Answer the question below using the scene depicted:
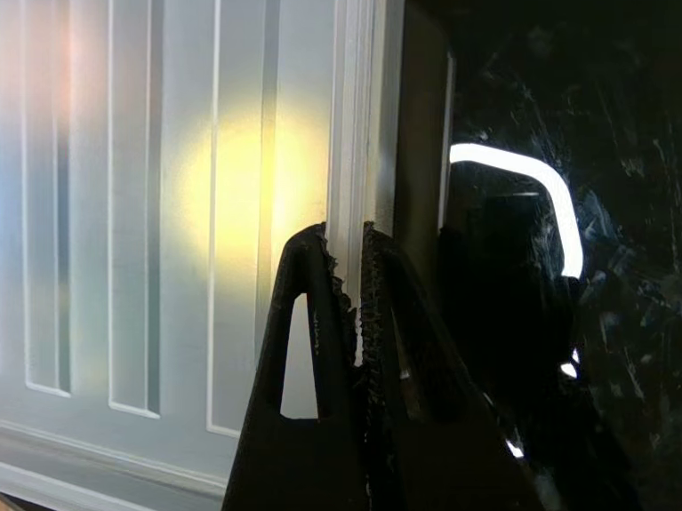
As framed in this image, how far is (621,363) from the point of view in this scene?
0.199m

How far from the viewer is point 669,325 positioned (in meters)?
0.195

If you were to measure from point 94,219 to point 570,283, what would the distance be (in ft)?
0.517

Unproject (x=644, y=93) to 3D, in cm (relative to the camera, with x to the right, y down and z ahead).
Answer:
(9.6, -5.2, 19.3)

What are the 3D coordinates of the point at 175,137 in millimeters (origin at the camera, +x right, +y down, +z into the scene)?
(-48, -34, 164)

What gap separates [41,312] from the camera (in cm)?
17.7

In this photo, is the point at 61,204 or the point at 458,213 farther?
the point at 458,213

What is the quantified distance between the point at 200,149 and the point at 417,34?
9.4cm

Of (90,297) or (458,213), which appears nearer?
(90,297)

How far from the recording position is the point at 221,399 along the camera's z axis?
0.165 meters

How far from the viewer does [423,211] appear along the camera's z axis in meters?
0.211

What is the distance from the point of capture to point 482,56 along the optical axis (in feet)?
0.666

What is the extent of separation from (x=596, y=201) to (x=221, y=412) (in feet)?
0.455

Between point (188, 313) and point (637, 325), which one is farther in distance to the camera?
point (637, 325)

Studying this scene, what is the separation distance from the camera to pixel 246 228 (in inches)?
6.32

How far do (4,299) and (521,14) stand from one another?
0.197 meters

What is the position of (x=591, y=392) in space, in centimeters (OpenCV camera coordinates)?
(8.4, 4.7, 20.2)

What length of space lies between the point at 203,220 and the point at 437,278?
8.8cm

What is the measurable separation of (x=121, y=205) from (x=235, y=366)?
60 millimetres

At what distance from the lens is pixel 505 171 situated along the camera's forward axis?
20.4 cm

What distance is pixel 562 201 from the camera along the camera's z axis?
20.0 cm
